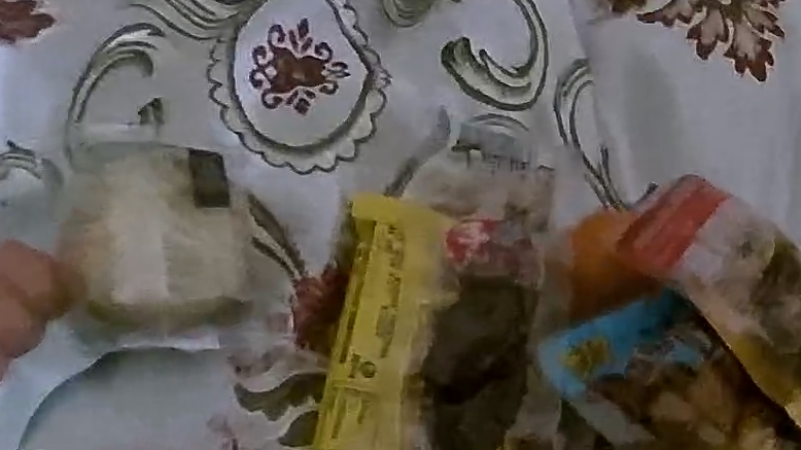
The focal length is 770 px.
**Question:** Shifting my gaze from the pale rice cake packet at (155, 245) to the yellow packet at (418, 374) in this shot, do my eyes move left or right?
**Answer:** right

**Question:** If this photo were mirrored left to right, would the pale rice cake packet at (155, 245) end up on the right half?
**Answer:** yes

